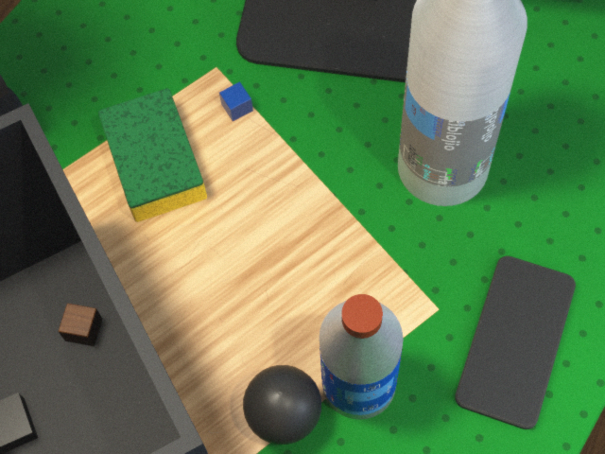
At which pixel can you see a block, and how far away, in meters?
(80, 324), 0.910 meters

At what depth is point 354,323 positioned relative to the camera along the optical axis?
2.451 feet

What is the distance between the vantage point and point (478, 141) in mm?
878

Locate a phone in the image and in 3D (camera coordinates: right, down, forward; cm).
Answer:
(515, 342), at (18.9, 10.3, 91.2)

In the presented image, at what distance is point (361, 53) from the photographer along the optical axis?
1.047 m

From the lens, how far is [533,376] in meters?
0.898

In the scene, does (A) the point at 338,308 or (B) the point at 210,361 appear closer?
(A) the point at 338,308

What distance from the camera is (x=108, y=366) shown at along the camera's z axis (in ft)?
3.023

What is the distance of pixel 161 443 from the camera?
89.0cm

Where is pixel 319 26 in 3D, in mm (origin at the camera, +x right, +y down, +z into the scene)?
(18, -207, 1063)

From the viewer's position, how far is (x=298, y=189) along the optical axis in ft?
3.261

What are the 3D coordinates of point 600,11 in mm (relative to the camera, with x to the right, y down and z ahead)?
(310, -224, 1071)

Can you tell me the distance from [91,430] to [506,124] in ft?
1.610

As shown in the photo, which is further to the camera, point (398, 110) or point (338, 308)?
point (398, 110)

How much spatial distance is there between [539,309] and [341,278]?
7.11 inches

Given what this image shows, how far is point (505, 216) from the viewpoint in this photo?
974 mm

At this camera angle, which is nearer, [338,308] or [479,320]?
[338,308]

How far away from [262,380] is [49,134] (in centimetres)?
35.9

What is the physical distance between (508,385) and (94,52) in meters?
0.539
